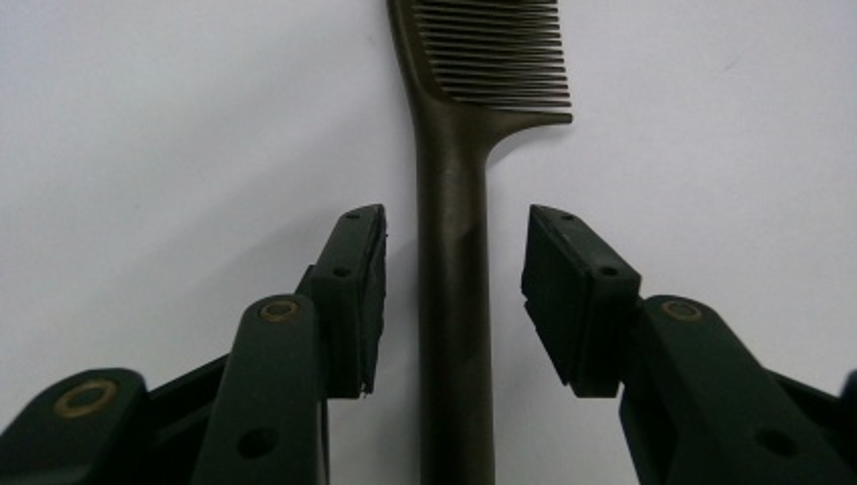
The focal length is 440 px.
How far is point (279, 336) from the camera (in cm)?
6.6
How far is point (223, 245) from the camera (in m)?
0.123
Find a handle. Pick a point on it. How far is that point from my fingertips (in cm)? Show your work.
Where the fingertips would meet: pixel (467, 250), depth ≈ 11.2 cm
Handle: pixel (455, 419), depth ≈ 10.7 cm
Forward = object depth − fingertip depth = 10.7 − 11.2 = -0.5 cm
Right of the fingertips ≈ -0.3 cm
Down from the fingertips ≈ 4.1 cm
Distance = √(forward² + right² + down²) = √((-0.5)² + (-0.3)² + 4.1²) = 4.1 cm
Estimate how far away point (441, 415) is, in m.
0.107
